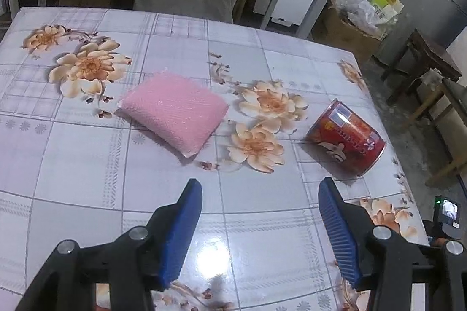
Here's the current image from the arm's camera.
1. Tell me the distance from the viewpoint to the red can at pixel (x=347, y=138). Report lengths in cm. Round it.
~30 cm
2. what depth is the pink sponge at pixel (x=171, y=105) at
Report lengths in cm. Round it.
~27 cm
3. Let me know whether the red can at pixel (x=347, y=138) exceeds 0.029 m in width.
yep
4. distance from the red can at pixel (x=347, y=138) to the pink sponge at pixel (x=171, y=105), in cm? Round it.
~21 cm
